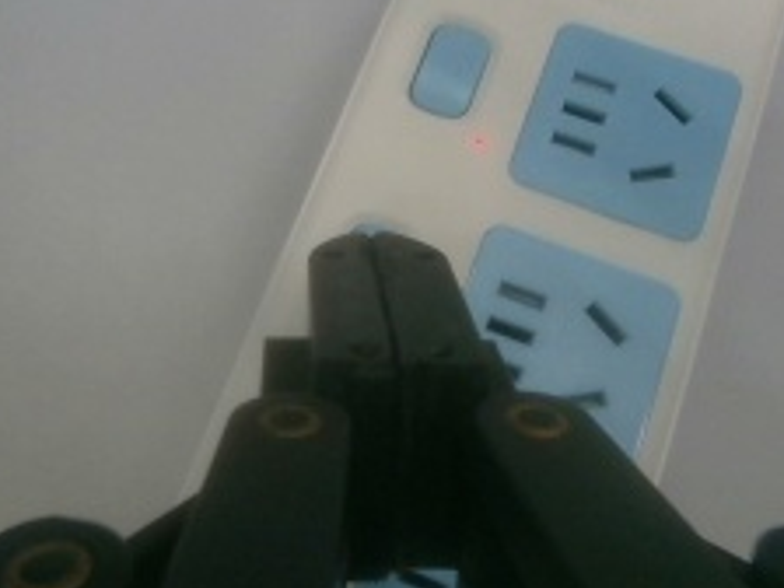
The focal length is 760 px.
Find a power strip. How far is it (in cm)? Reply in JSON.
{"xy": [547, 127], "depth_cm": 13.6}
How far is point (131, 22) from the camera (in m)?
0.179
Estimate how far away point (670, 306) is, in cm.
12.7
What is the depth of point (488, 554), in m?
0.068
